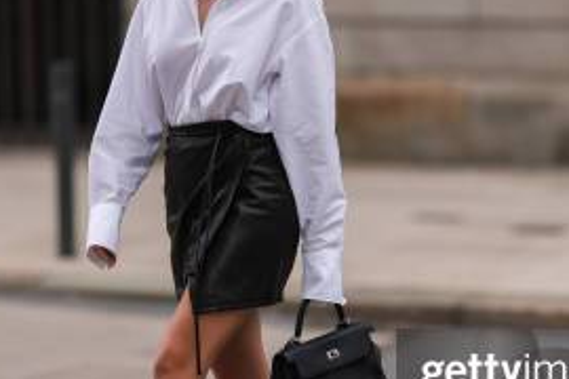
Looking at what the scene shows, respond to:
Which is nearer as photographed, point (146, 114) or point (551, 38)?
point (146, 114)

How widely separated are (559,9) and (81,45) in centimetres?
372

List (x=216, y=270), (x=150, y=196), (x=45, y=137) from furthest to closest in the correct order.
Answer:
(x=45, y=137), (x=150, y=196), (x=216, y=270)

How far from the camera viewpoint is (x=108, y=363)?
8476 millimetres

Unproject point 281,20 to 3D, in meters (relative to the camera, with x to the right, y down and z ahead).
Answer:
(-0.01, -0.36, 4.73)

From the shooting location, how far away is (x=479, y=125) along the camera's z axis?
48.9ft

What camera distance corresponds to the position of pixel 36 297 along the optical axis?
1018 cm

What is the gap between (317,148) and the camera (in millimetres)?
4727

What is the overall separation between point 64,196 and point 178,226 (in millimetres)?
6037

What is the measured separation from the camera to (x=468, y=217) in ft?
40.5

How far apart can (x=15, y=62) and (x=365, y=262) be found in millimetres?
6589

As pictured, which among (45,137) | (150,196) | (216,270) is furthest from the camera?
(45,137)

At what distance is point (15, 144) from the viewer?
16.6 meters

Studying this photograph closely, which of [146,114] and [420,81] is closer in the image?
[146,114]

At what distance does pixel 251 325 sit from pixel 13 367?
139 inches

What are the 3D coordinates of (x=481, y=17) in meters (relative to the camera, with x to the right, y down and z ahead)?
(1.33, -1.16, 14.98)

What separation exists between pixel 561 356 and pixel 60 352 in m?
3.70

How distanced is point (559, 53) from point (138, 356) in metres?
6.89

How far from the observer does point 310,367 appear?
465 cm

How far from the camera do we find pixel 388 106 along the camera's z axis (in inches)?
594

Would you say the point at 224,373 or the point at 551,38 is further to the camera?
the point at 551,38

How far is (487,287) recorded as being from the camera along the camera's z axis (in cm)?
977

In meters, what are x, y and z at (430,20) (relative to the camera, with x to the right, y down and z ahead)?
(0.99, -1.15, 15.09)
